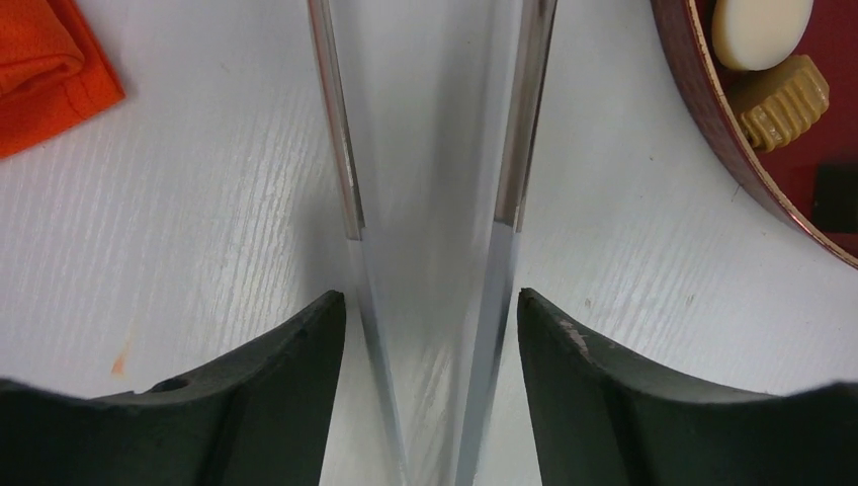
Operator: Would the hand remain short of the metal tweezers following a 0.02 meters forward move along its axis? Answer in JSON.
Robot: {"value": true}
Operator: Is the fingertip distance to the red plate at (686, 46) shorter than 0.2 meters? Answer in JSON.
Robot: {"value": true}
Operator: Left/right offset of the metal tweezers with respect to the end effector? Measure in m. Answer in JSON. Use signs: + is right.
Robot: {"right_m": 0.033}
